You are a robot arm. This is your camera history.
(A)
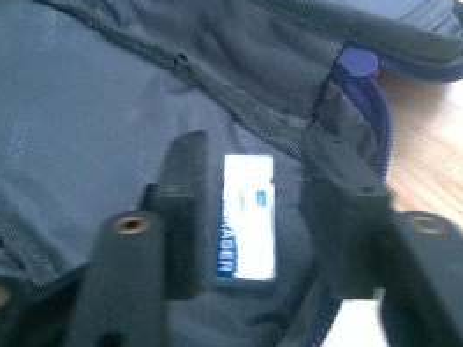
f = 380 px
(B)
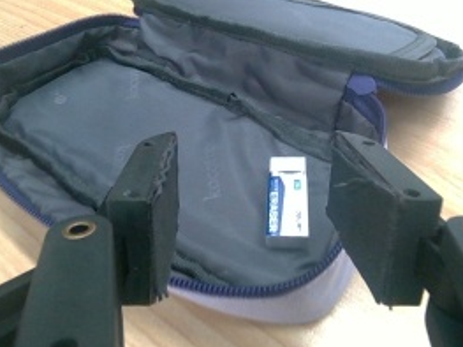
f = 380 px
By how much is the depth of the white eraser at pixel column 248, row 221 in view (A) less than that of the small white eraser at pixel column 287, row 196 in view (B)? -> 49 mm.
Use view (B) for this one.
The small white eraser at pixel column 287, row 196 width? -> 17 mm.
